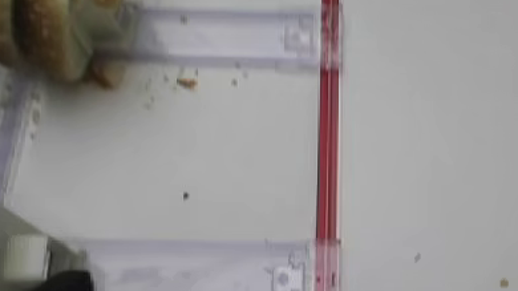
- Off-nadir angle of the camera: 23 degrees
